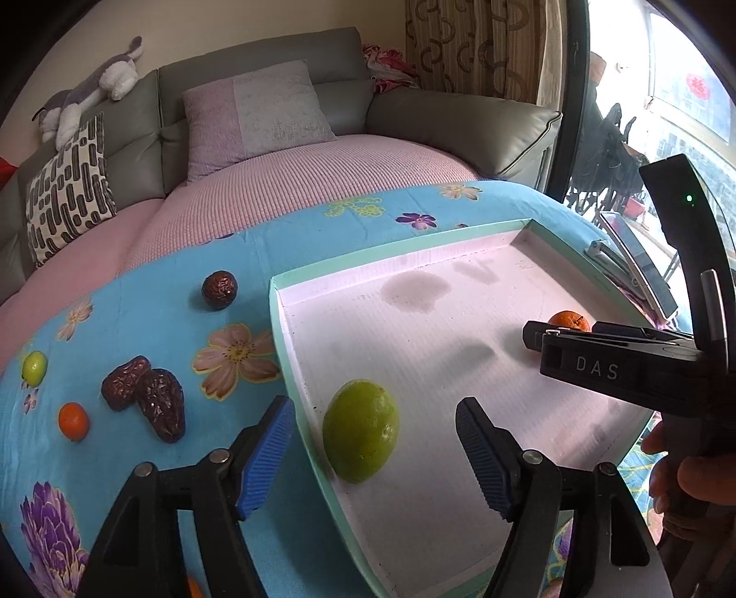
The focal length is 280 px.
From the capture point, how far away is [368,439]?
4.80 inches

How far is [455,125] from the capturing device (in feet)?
1.755

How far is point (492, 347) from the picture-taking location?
19.3 cm

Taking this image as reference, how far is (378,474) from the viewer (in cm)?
13.8

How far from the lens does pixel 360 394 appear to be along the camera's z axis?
13.4 centimetres

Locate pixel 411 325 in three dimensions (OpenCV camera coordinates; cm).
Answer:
(2.8, 0.1, 20.8)

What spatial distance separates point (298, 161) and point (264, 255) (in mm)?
344

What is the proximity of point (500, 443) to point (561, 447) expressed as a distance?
4.36 inches

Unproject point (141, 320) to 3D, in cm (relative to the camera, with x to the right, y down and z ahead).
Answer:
(-24.2, -0.4, 22.2)

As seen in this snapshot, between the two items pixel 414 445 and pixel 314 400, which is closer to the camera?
pixel 414 445

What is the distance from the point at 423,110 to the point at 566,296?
0.691 m

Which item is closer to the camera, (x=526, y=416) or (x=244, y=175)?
(x=526, y=416)

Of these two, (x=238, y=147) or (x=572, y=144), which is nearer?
(x=238, y=147)

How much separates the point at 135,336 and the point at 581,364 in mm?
347

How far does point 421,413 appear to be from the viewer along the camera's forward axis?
0.162 m

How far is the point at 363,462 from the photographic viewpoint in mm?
120

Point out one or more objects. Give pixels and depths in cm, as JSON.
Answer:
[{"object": "lime", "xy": [360, 430], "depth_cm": 12.4}]

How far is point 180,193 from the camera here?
0.497m
